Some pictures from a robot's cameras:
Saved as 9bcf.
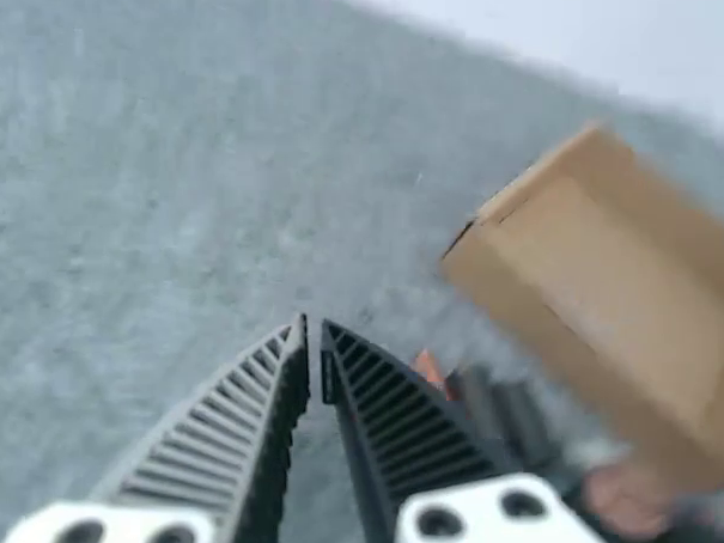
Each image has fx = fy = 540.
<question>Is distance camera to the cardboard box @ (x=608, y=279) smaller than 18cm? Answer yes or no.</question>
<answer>No.</answer>
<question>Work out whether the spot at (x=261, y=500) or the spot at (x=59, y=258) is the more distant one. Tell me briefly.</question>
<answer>The spot at (x=59, y=258) lies farther out.</answer>
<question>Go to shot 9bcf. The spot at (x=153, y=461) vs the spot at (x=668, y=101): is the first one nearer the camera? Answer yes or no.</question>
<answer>Yes.</answer>
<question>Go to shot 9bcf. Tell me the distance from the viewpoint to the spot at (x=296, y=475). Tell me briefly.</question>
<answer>It's 19.1cm away.</answer>
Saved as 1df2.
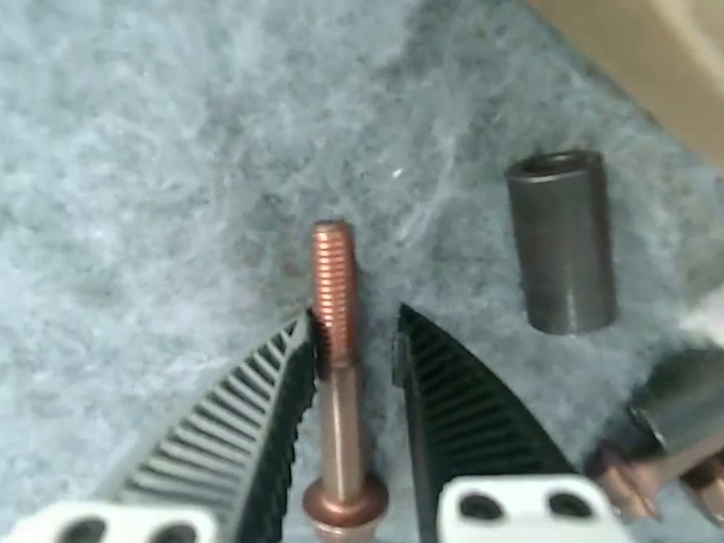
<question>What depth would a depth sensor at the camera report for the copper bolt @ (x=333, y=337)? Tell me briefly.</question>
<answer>The camera is 11.6cm from the copper bolt @ (x=333, y=337).</answer>
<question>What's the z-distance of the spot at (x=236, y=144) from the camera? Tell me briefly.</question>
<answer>I'd estimate 11.4cm.</answer>
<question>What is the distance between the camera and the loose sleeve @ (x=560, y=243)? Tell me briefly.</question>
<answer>The camera is 10.9cm from the loose sleeve @ (x=560, y=243).</answer>
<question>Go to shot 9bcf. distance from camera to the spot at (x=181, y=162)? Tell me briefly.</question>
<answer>About 27.0cm from the camera.</answer>
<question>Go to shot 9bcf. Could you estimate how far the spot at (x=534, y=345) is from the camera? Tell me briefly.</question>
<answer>Maybe 25.4cm.</answer>
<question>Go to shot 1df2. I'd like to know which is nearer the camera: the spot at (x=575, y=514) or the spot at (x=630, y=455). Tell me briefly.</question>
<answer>The spot at (x=575, y=514) is nearer the lens.</answer>
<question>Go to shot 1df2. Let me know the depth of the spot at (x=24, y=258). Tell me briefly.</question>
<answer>About 12.0cm from the camera.</answer>
